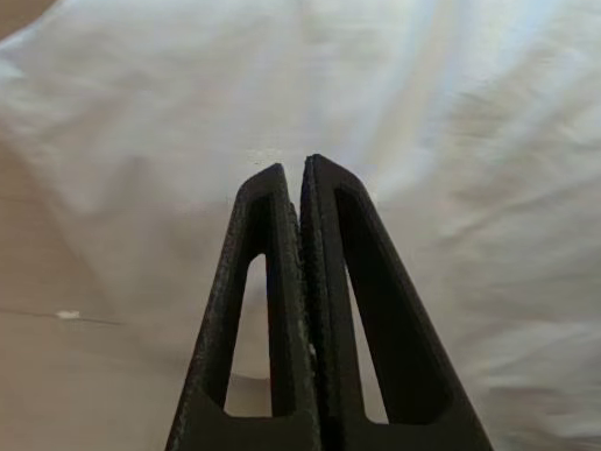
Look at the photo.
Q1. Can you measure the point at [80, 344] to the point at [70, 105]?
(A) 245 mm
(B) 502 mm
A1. (B)

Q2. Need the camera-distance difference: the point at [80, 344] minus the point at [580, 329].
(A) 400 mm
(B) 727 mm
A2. (A)

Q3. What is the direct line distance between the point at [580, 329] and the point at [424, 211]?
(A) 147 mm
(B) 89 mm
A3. (A)

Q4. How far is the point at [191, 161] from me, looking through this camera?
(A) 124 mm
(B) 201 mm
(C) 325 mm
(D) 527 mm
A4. (D)

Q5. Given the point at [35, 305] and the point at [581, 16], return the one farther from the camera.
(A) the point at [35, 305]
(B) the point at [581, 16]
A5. (A)

